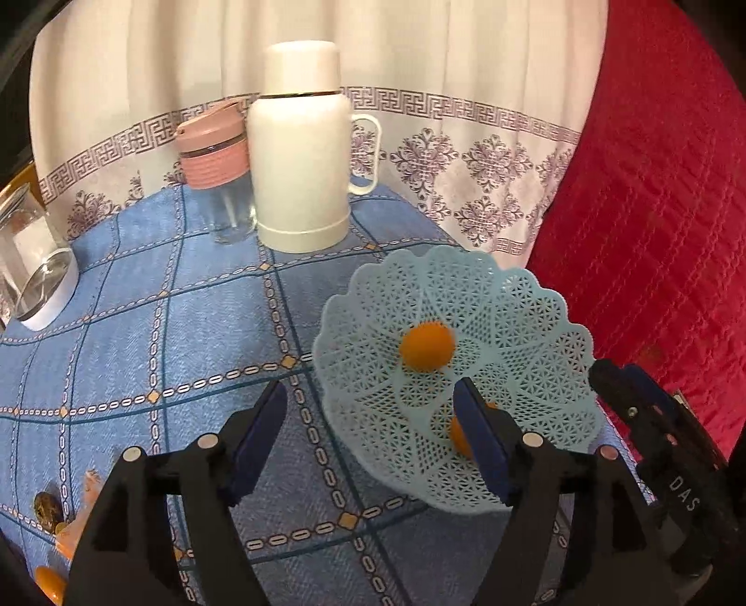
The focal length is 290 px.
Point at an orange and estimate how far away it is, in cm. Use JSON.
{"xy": [428, 346], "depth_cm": 20.6}
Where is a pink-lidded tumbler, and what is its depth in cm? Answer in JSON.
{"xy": [210, 141], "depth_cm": 22.7}
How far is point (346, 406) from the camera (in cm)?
16.3
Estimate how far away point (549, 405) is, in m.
0.184
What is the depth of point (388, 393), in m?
0.204
